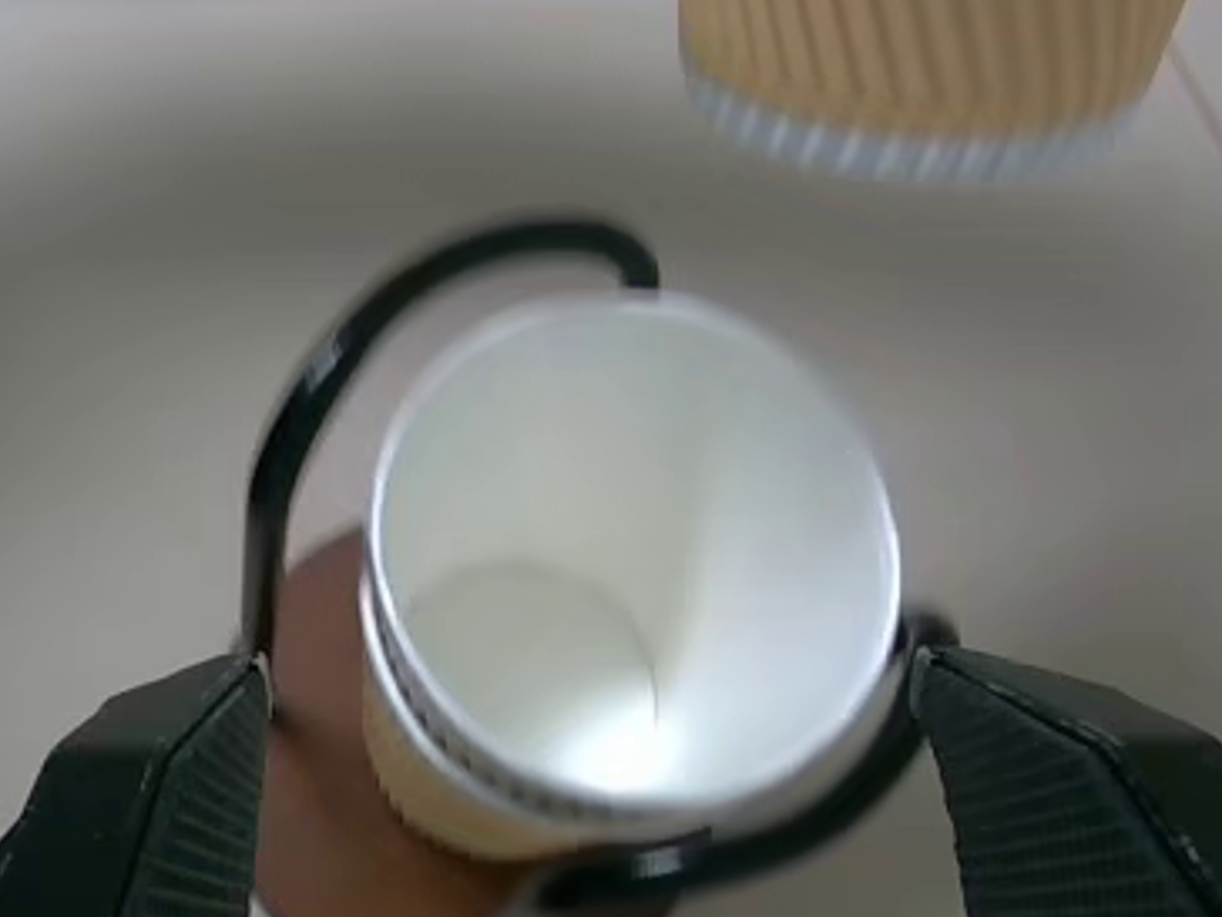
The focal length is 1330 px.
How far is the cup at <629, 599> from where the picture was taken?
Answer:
The depth is 26.5 cm.
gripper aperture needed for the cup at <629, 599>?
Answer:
The cup at <629, 599>: about 7.2 cm.
